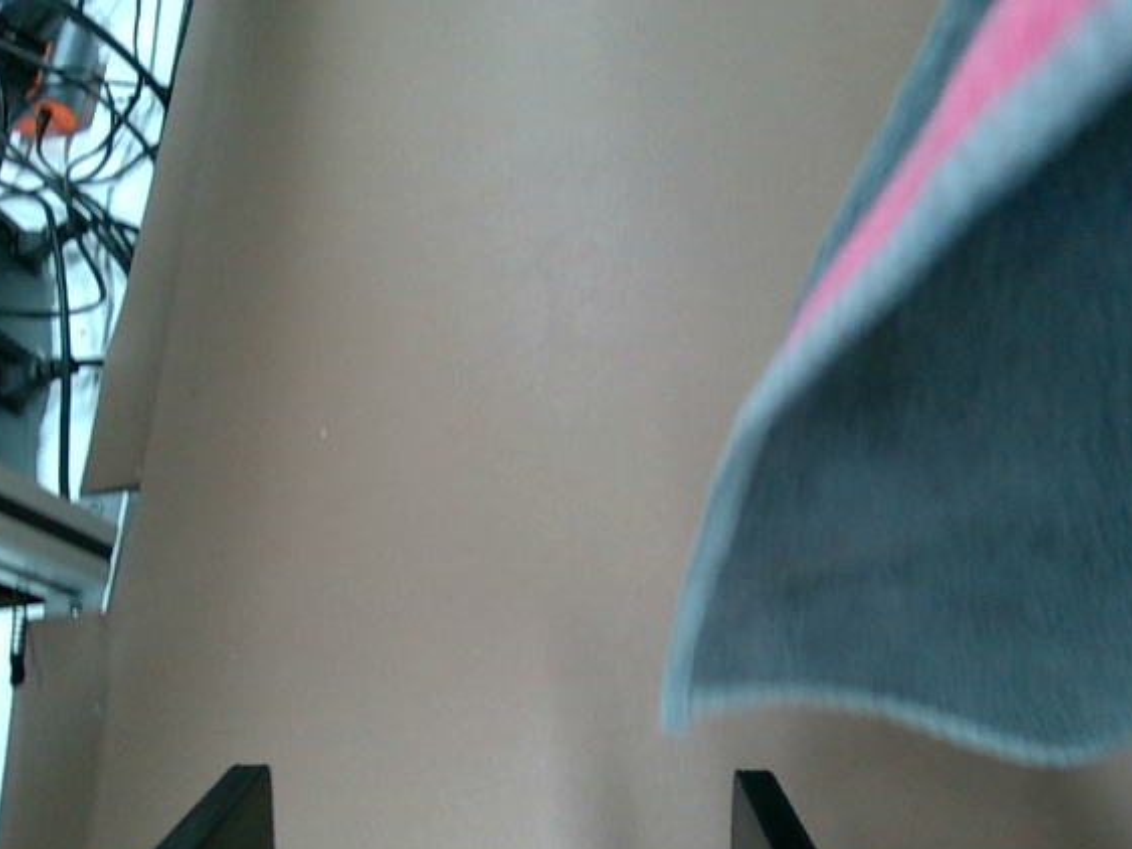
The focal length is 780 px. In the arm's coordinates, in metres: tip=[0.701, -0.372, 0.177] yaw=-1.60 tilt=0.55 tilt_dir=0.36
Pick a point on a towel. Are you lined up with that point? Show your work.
Towel: pixel (944, 544)
Where the gripper would land: (634, 808)
Offset right in the image ≈ 0.115 m
Offset up in the image ≈ 0.068 m
Image right, in the arm's axes = (cos(yaw), sin(yaw)) = (cos(-1.60), sin(-1.60)) = (-0.029, -1.000)
Image up, in the arm's axes = (-sin(yaw), cos(yaw)) = (1.000, -0.029)
Move = offset right × image right + offset up × image up = 0.115 × (-0.029, -1.000) + 0.068 × (1.000, -0.029) = (0.065, -0.117) m
Target = tip + move = (0.701, -0.372) + (0.065, -0.117) = (0.766, -0.489) m
Distance to move = √(0.065² + (-0.117)²) = 0.134 m
Lined up (within 0.02 m)? 0.134 ≥ 0.02, so no
